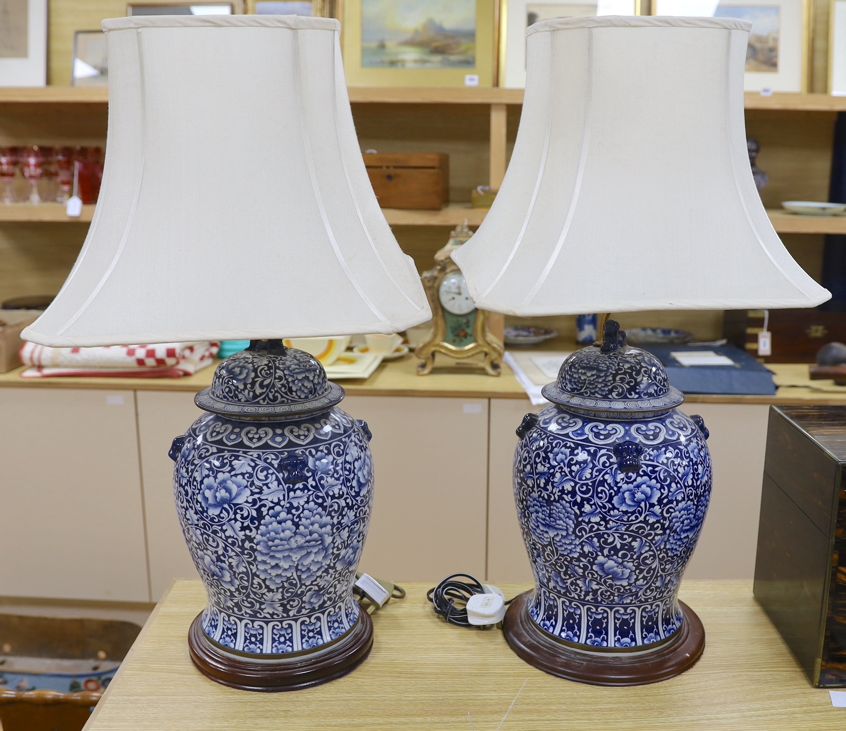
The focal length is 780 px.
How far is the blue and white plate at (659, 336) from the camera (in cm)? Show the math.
Opposite edges: (626, 335), (693, 335)
Physical span ≈ 21.0 cm
Apparent span = 693 − 626 = 67 px
Depth = focal length × physical span / apparent span = 780 × 21.0 / 67 = 244.5 cm
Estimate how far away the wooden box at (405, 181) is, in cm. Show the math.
Opposite edges: (369, 179), (448, 179)
Physical span ≈ 21.5 cm
Apparent span = 448 − 369 = 79 px
Depth = focal length × physical span / apparent span = 780 × 21.5 / 79 = 212.3 cm
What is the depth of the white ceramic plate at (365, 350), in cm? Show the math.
Opposite edges: (353, 351), (409, 349)
Physical span ≈ 16.5 cm
Apparent span = √((409 − 353)² + (351 − 349)²) = 56 px
Depth = focal length × physical span / apparent span = 780 × 16.5 / 56 = 229.8 cm
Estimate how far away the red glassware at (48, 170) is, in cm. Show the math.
Opposite edges: (47, 146), (47, 201)
Physical span ≈ 15.9 cm
Apparent span = 201 − 146 = 55 px
Depth = focal length × physical span / apparent span = 780 × 15.9 / 55 = 225.5 cm
